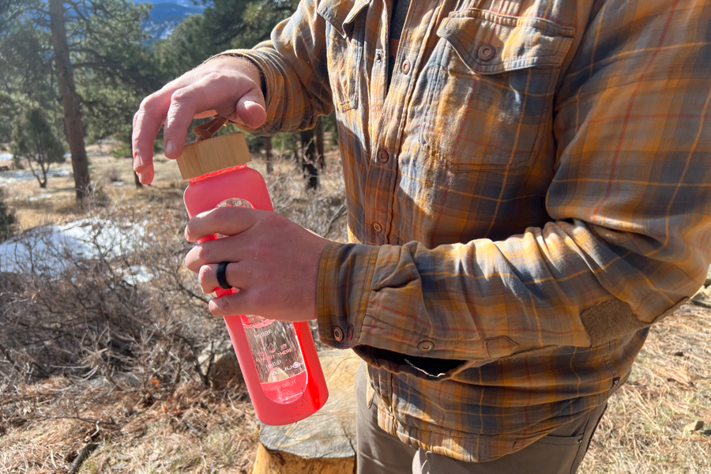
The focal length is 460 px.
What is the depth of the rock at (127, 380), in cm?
372.9
